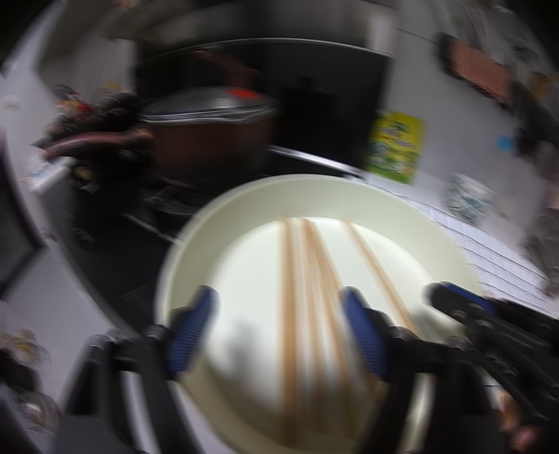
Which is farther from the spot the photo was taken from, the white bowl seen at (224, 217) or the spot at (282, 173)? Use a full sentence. Of the white bowl seen at (224, 217) and the spot at (282, 173), the more distant from the viewpoint is the spot at (282, 173).
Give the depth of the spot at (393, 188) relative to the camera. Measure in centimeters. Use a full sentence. Relative to the camera, the spot at (393, 188) sits at a depth of 44.2cm.
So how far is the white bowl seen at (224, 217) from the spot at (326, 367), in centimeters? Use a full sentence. The 3D distance between the white bowl seen at (224, 217) and the spot at (326, 367) comes to 16.2cm.
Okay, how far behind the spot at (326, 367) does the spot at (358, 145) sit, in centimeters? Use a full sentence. The range offset of the spot at (358, 145) beyond the spot at (326, 367) is 29.2cm.
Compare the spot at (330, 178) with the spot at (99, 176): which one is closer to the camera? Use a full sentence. In the comparison between the spot at (330, 178) and the spot at (99, 176), the closer to the camera is the spot at (330, 178).
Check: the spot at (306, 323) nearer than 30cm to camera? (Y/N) Y
